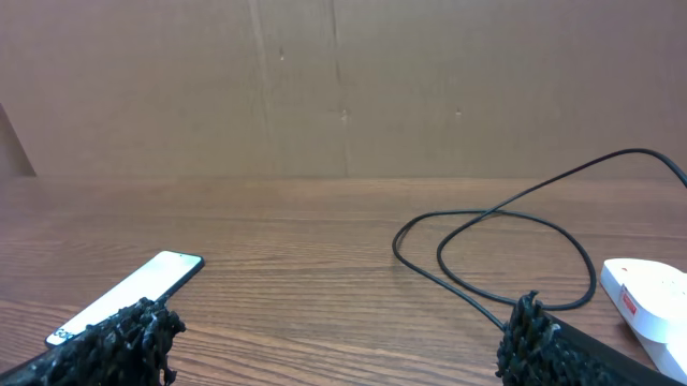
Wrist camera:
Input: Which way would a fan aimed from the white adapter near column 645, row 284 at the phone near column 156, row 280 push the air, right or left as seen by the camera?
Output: left
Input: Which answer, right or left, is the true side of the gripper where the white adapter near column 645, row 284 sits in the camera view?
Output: right
